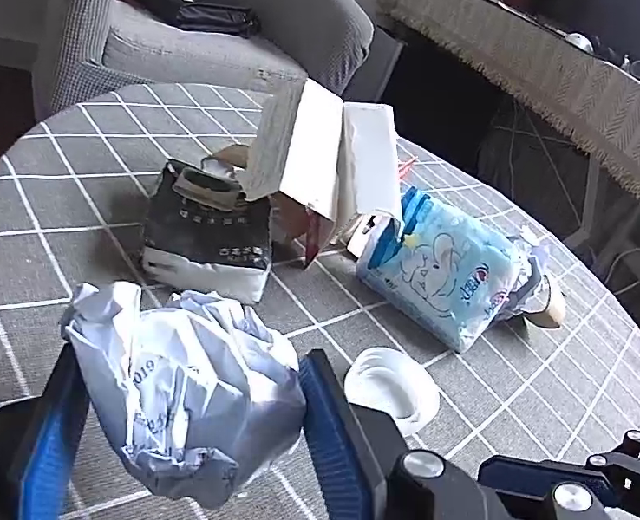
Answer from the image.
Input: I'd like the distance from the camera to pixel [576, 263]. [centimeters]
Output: 46 centimeters
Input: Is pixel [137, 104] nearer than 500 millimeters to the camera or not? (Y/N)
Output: Y
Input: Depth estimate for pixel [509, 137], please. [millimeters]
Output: 1748 millimeters
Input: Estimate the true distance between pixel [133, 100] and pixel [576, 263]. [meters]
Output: 0.40 meters
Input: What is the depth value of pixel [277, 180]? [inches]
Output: 9 inches
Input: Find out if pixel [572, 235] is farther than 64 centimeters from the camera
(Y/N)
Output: Y
